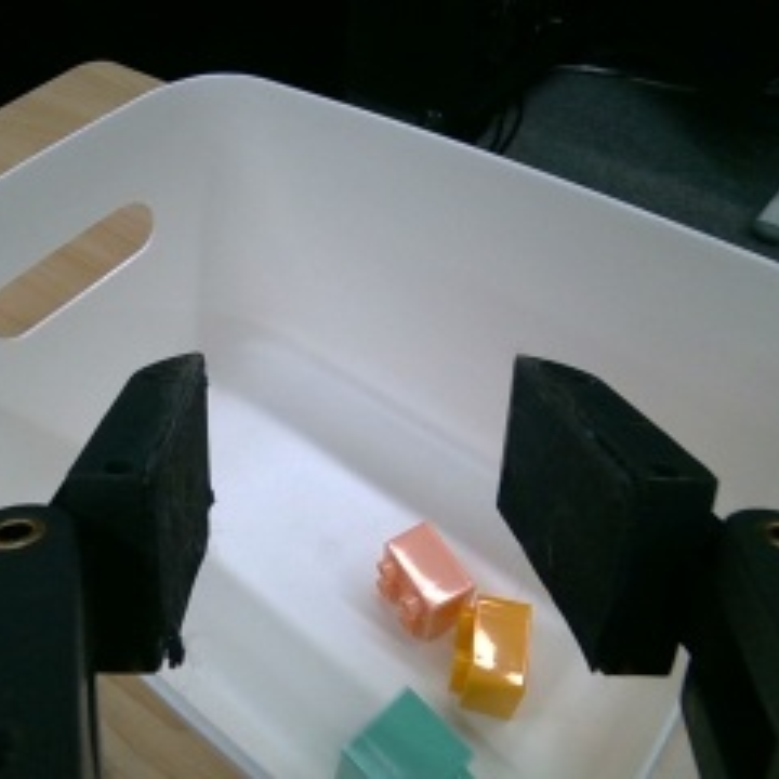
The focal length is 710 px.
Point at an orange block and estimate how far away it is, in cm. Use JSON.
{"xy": [491, 650], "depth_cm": 23.5}
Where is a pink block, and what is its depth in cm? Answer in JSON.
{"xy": [426, 582], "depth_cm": 25.8}
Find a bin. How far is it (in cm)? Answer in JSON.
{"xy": [667, 274], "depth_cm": 20.9}
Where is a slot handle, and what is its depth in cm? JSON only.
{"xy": [69, 267], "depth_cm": 44.5}
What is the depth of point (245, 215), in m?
0.321
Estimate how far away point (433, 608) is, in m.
0.254
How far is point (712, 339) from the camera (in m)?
0.210
